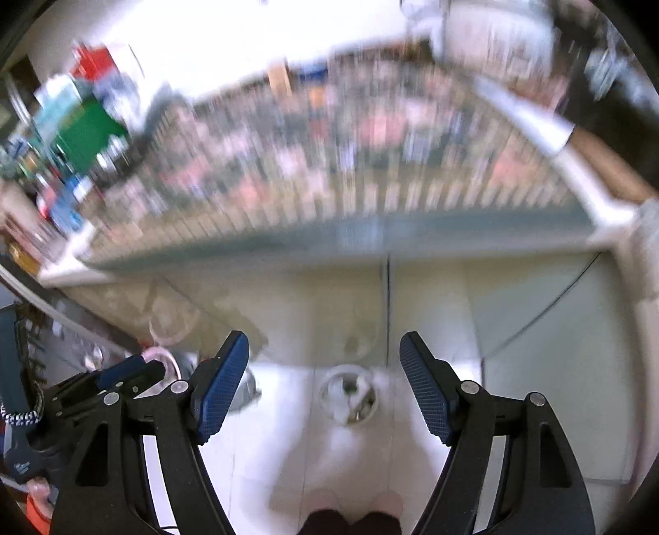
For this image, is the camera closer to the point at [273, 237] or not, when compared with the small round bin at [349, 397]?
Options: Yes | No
Yes
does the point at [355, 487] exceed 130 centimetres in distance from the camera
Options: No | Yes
No
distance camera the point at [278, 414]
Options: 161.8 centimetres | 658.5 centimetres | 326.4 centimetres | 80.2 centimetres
80.2 centimetres
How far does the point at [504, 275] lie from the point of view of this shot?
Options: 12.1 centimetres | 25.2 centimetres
25.2 centimetres
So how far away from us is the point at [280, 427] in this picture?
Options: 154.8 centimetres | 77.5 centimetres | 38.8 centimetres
77.5 centimetres
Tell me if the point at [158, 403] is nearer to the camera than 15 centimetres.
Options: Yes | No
Yes
